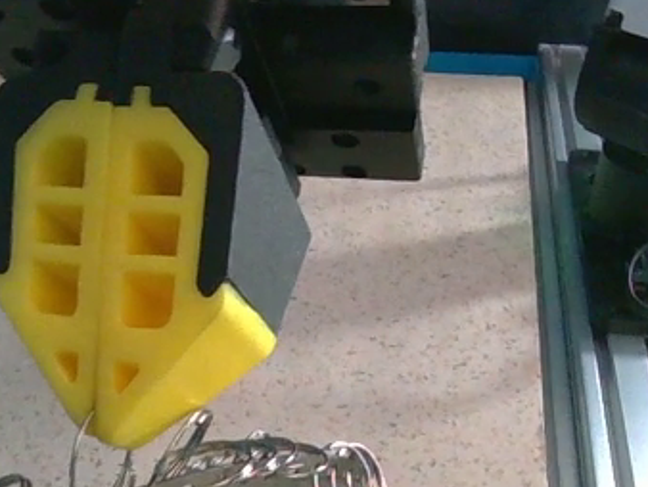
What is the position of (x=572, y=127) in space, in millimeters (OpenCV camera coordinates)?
(210, -98, 640)

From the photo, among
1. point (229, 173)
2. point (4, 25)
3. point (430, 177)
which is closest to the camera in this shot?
point (229, 173)

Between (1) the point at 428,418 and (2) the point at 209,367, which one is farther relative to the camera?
(1) the point at 428,418

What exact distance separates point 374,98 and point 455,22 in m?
0.654

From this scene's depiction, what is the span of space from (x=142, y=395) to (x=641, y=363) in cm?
36.4

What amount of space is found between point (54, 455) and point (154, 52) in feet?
1.018

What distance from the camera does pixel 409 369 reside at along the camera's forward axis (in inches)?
16.87

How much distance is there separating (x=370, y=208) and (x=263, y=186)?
415 millimetres

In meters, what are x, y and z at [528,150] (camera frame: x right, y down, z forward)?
(0.166, -0.075, 0.614)

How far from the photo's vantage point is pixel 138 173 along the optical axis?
0.137 m

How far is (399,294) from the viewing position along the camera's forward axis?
1.571 ft

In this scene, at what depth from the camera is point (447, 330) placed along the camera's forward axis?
0.452 m

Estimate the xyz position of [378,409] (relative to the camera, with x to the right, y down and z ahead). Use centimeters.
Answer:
(3.0, 9.1, 40.6)

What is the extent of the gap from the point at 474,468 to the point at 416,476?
0.030 m

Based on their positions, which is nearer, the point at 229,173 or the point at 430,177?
the point at 229,173

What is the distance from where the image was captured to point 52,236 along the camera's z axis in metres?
0.142

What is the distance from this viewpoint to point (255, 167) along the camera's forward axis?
5.47 inches

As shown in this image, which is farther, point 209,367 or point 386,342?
point 386,342

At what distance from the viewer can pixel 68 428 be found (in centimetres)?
40.1

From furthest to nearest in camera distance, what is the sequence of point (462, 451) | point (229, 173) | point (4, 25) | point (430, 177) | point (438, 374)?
point (430, 177) > point (438, 374) > point (462, 451) > point (4, 25) > point (229, 173)

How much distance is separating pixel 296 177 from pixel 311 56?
0.038 metres

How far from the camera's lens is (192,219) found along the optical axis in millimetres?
133

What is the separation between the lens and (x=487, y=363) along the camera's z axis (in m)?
0.429
